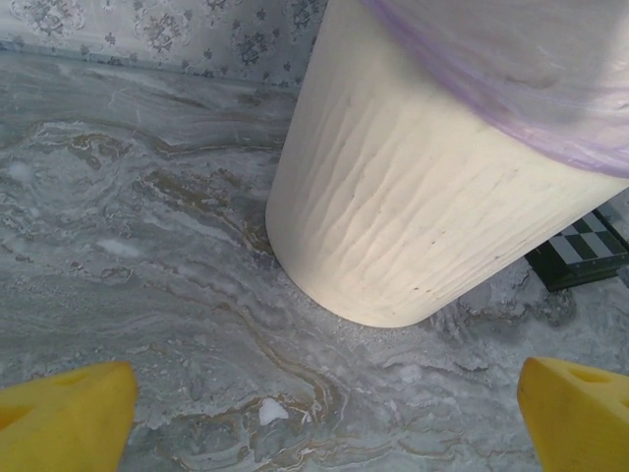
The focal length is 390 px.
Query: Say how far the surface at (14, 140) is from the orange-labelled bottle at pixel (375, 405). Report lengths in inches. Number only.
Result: Not in view.
Query: How far from the camera would you say the surface at (396, 279) is, in inches? Number only.
Result: 11.4
Query: How far does the camera sit from the bin at pixel (393, 216), in inches? Number only.
Result: 9.7
Query: Would you say the surface at (186, 298) lies more than 5 inches from where the camera is? Answer yes or no.
Result: Yes.
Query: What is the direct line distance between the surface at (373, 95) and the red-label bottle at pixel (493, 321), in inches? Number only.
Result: No red-label bottle in this image.
